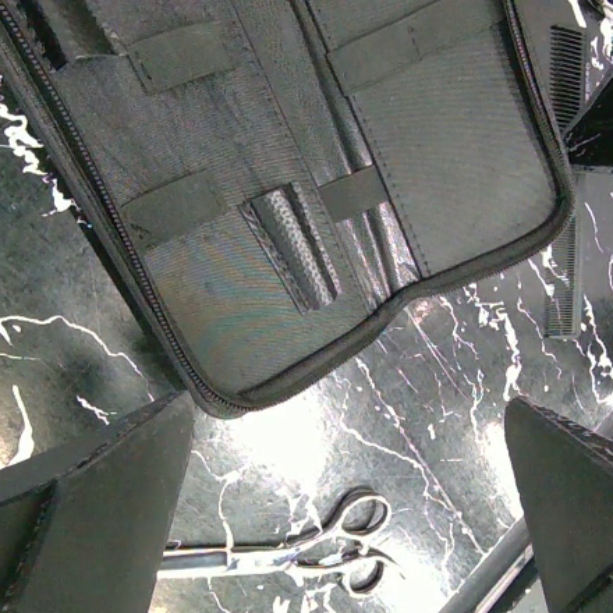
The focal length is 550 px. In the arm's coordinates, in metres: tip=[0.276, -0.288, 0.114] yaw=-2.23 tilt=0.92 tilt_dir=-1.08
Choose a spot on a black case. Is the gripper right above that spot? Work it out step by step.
Black case: at (289, 170)
Going straight down, the gripper lands at: (250, 375)
Gap right in the picture ~ 0.018 m
Gap up in the picture ~ 0.087 m
Picture right, in the arm's axes = (cos(yaw), sin(yaw)) = (cos(-2.23), sin(-2.23)) = (-0.612, -0.790)
Picture up, in the arm's axes = (-sin(yaw), cos(yaw)) = (0.790, -0.612)
Move = gap right * picture right + gap up * picture up = 0.018 * (-0.612, -0.790) + 0.087 * (0.790, -0.612) = (0.058, -0.067) m
Goal = tip + move = (0.276, -0.288) + (0.058, -0.067) = (0.334, -0.355) m
Distance to move = sqrt(0.058**2 + (-0.067)**2) = 0.089 m
Lined up (within 0.02 m)? 0.089 >= 0.02, so no
